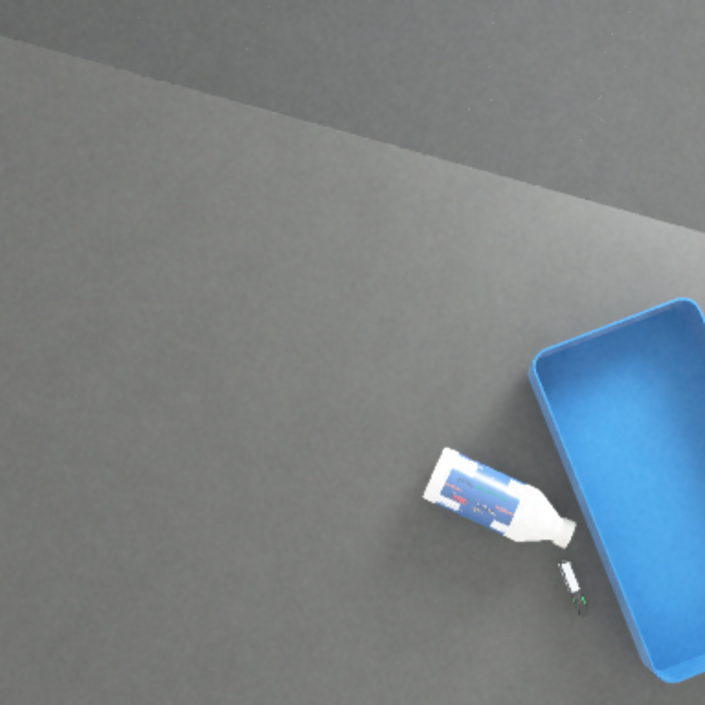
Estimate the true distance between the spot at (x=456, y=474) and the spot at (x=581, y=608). 19.9 cm
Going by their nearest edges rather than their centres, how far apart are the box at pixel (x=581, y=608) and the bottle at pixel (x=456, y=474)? 1.6 cm
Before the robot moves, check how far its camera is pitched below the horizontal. 80 deg
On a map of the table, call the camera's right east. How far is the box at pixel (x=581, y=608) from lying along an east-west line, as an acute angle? 69 deg
